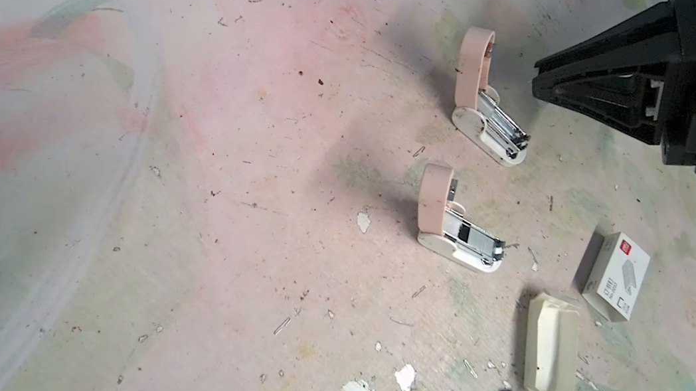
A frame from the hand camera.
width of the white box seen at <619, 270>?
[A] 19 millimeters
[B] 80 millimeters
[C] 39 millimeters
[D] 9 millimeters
C
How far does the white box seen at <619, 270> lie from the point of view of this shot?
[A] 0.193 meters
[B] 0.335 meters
B
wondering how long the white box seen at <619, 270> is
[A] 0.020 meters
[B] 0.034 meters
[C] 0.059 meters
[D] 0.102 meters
C
